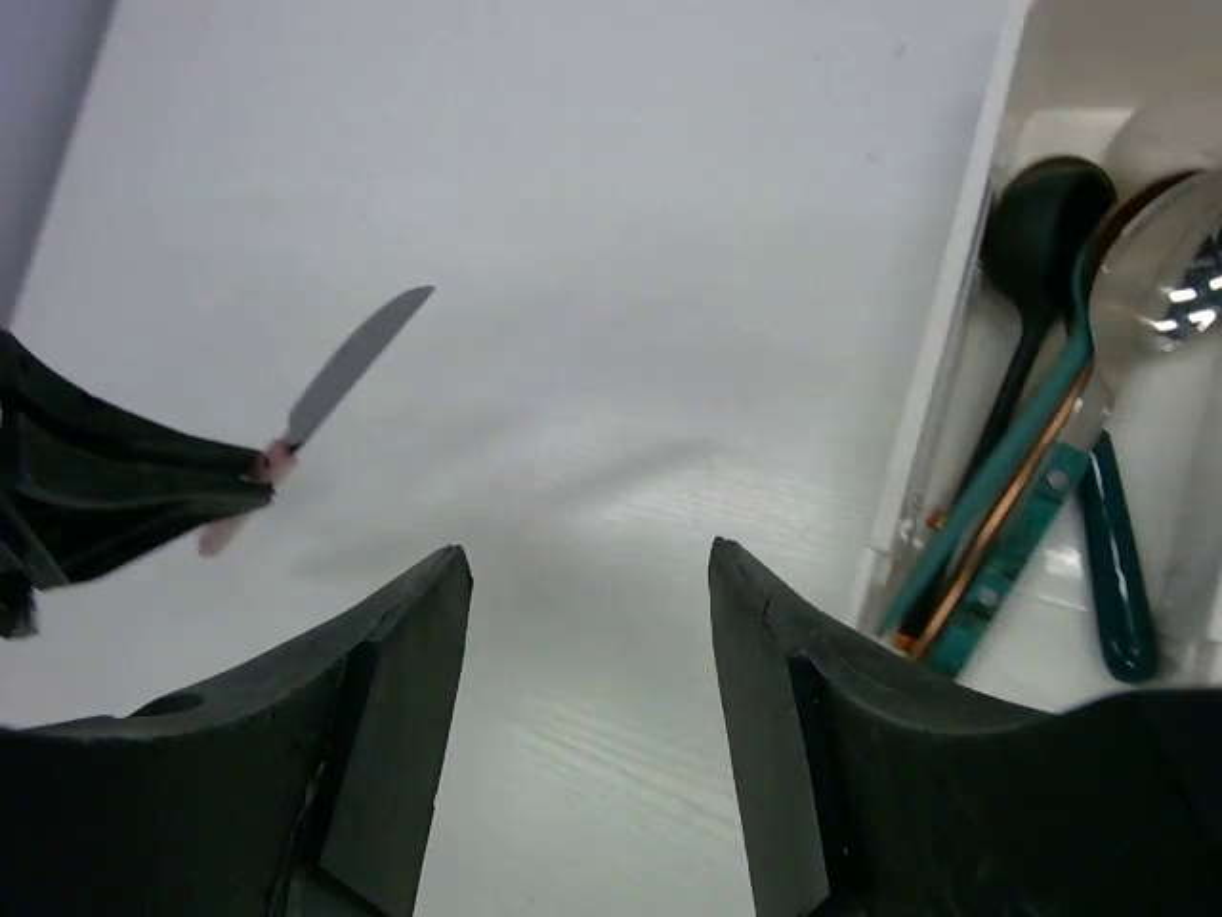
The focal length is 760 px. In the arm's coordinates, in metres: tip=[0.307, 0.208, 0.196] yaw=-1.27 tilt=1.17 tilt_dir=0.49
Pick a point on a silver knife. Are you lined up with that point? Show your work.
Silver knife: at (367, 342)
Spot straight below the gripper: (783, 611)
Offset right in the image ~ -0.224 m
Offset up in the image ~ 0.158 m
Image right, in the arm's axes = (cos(yaw), sin(yaw)) = (cos(-1.27), sin(-1.27)) = (0.296, -0.955)
Image up, in the arm's axes = (-sin(yaw), cos(yaw)) = (0.955, 0.296)
Move = offset right * image right + offset up * image up = -0.224 * (0.296, -0.955) + 0.158 * (0.955, 0.296) = (0.085, 0.261) m
Goal = tip + move = (0.307, 0.208) + (0.085, 0.261) = (0.392, 0.469) m
Distance to move = sqrt(0.085**2 + 0.261**2) = 0.274 m
Lined up (within 0.02 m)? 0.274 >= 0.02, so no
